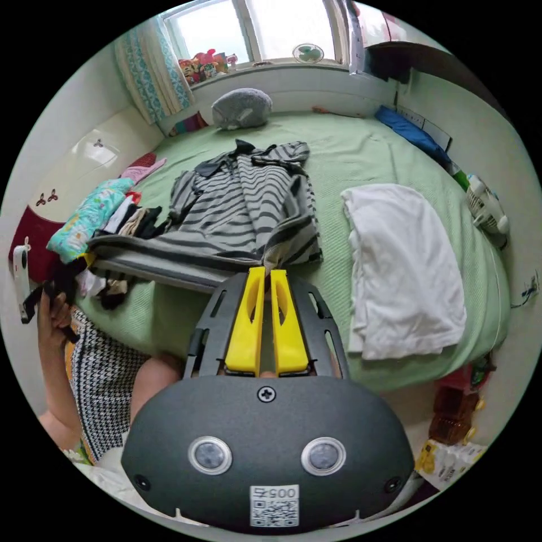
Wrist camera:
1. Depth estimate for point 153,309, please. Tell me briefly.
336mm or so.
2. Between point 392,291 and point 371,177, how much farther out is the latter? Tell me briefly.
Around 166mm deeper.
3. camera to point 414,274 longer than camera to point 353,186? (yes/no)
no
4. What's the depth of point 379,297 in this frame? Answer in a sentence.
The camera is 225mm from point 379,297.
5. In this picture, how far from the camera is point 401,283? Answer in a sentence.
The camera is 213mm from point 401,283.
